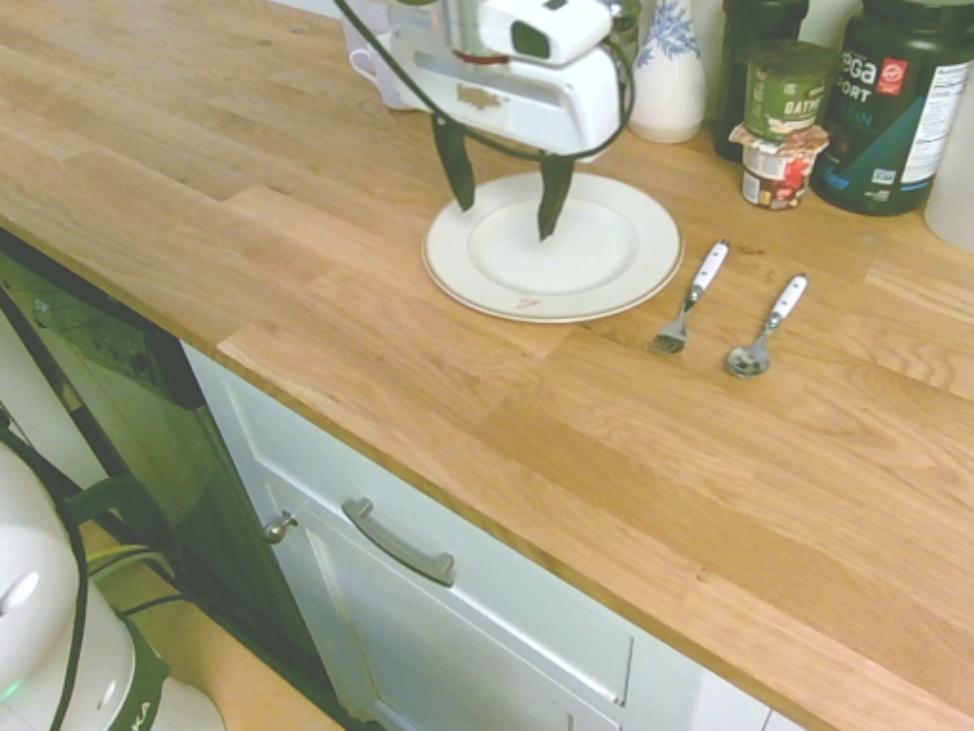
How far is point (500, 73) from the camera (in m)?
0.551
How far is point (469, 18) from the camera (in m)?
0.502
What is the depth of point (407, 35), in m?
0.577
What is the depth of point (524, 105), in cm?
55.2
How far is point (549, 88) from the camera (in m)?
0.533
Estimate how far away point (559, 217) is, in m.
0.636
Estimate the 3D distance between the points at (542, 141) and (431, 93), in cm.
10.6
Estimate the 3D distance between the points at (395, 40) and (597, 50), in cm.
17.0
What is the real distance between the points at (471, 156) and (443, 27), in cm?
14.9
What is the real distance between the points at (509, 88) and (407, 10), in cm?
10.9
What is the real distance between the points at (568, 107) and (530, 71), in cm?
3.6
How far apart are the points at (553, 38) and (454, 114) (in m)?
0.141
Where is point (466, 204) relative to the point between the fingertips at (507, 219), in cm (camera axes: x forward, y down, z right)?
0.8, -1.4, -3.8
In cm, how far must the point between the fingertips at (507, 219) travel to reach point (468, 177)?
5.0
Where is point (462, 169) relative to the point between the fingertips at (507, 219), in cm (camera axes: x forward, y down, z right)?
-1.5, -4.1, -3.8
